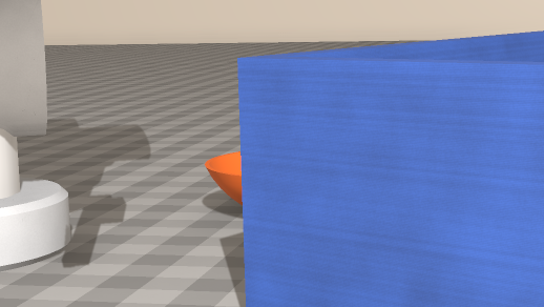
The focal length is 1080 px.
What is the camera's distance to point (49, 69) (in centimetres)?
234.2

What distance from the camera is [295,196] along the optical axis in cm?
45.1

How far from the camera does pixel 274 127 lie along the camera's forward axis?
17.84 inches

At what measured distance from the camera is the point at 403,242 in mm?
419

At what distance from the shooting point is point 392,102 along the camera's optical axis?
1.357 ft

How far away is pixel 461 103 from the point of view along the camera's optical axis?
39.4 cm

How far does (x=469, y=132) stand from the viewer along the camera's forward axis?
393mm

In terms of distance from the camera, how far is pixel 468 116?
1.288 ft

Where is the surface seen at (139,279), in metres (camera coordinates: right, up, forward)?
(-0.070, -0.066, 0.573)

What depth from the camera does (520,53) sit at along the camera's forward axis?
0.63 m
